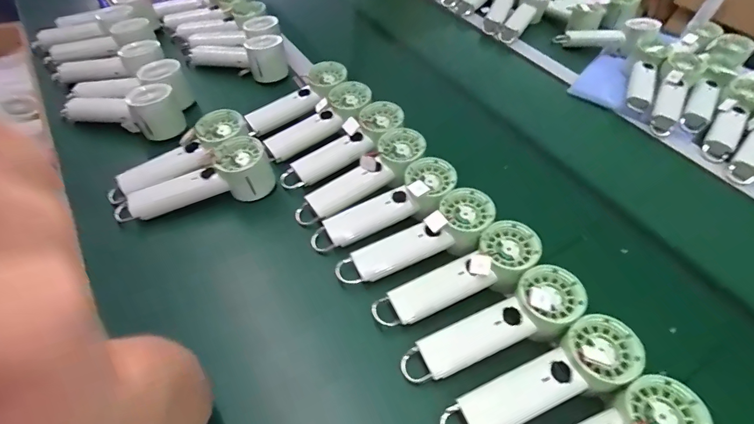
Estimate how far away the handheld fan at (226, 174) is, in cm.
51.7
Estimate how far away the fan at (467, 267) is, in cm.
44.2
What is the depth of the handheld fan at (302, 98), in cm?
63.9
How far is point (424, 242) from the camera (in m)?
0.457
